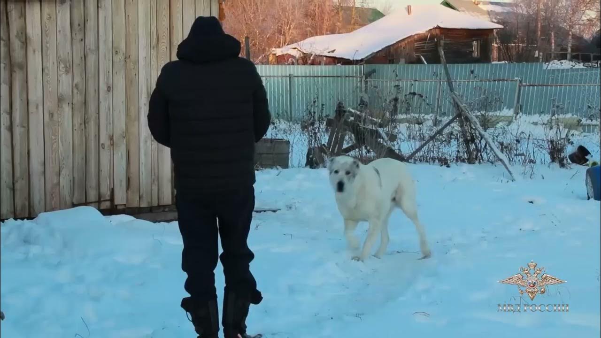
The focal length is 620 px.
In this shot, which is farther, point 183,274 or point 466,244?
point 466,244

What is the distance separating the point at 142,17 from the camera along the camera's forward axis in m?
7.21

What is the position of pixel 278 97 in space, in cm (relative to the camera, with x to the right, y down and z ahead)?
(-79, -258, 2239)

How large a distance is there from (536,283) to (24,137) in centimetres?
540

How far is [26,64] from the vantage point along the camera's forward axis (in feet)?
22.0

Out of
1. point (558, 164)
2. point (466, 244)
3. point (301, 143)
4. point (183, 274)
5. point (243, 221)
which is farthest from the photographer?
point (301, 143)

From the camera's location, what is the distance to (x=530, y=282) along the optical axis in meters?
4.85

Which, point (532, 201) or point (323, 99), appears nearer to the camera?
point (532, 201)

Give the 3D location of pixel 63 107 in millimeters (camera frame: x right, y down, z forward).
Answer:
(-2656, -687, 6918)

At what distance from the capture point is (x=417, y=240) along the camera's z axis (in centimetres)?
703

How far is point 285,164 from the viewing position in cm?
1179

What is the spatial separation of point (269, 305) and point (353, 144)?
7.35 m

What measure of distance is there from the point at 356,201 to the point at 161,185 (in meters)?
2.70

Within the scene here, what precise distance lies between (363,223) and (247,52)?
7.91 m

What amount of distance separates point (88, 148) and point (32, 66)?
108cm

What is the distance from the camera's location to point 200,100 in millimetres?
3588

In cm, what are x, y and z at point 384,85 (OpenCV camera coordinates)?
(251, -249, 1845)

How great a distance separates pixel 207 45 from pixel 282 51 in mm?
28574

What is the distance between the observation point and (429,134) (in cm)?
1292

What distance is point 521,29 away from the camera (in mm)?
36938

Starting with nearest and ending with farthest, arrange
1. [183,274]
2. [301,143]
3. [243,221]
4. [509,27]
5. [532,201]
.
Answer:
[243,221] < [183,274] < [532,201] < [301,143] < [509,27]

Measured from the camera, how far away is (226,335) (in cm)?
393

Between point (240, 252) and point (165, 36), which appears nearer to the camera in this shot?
point (240, 252)
